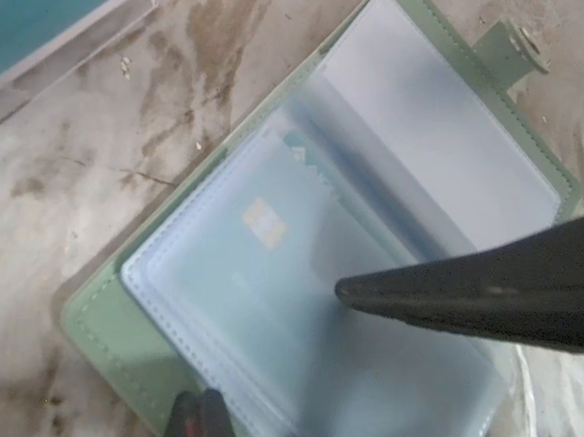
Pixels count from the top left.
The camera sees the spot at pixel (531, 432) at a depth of 162 millimeters.
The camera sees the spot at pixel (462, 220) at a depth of 151 millimeters.
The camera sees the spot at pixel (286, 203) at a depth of 118 millimeters.
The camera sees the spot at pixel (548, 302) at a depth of 91 millimeters.
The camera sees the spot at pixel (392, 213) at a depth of 136 millimeters.
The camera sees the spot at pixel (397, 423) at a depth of 124 millimeters.
